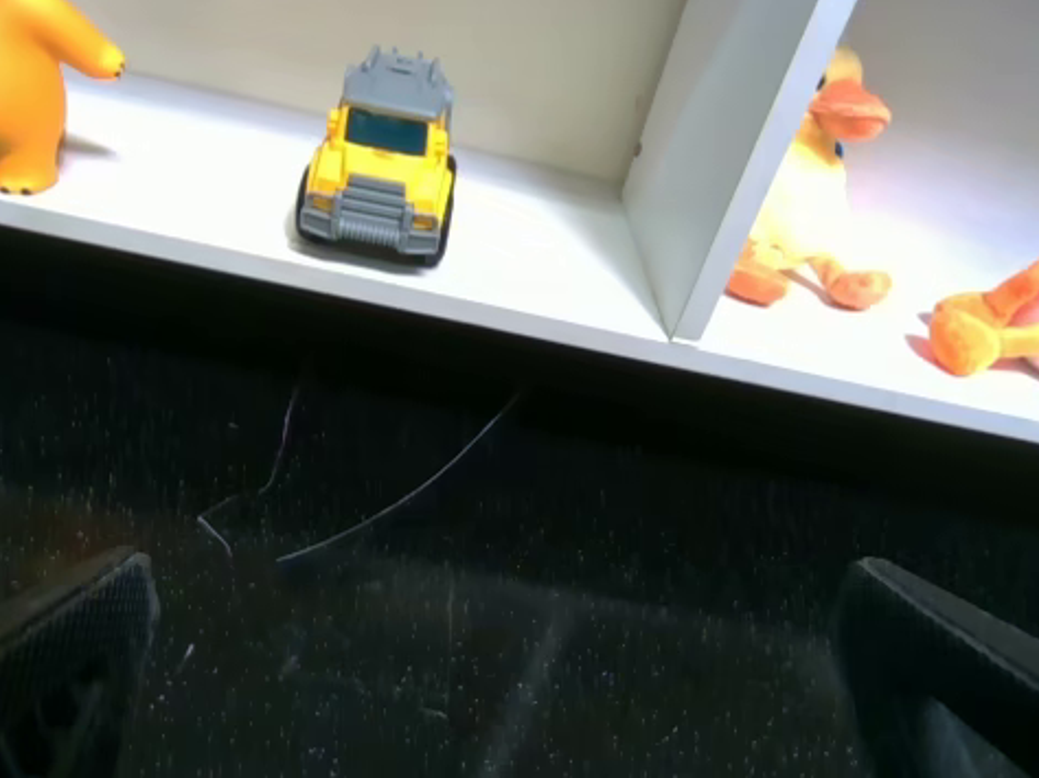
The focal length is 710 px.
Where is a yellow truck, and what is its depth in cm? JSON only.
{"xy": [382, 174], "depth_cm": 27.3}
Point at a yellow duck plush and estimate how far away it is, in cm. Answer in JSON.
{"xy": [801, 233], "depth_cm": 35.0}
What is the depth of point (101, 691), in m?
0.089
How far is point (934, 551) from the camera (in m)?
0.364
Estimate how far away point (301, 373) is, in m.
0.380
